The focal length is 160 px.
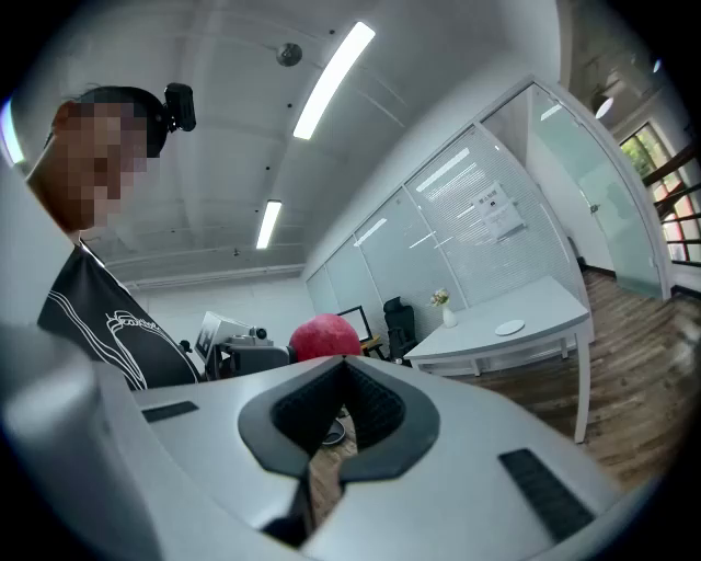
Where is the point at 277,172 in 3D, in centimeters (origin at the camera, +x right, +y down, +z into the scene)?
(-122.1, -177.8, 241.5)

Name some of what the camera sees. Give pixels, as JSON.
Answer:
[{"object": "apple", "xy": [326, 334]}]

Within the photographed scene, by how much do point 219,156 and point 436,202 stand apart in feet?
10.387

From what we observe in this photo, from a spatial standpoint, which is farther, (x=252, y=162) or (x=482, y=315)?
(x=252, y=162)

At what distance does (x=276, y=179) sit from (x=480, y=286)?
11.111 feet

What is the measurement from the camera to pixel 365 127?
212.6cm

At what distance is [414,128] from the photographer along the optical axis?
163.4cm

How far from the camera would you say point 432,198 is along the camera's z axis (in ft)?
5.515

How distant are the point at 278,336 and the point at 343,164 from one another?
385.6 cm

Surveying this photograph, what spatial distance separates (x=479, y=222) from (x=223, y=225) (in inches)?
174.46

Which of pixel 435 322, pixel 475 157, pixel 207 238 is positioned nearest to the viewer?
pixel 475 157

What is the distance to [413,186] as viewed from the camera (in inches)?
71.89

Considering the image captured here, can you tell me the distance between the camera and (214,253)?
3493 millimetres

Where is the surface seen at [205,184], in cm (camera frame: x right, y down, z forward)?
(-248.6, -159.5, 208.7)

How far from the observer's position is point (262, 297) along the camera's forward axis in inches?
147.51

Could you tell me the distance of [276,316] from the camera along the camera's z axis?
12.129 ft

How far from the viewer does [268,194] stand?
2.825 metres

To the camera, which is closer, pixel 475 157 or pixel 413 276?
pixel 475 157
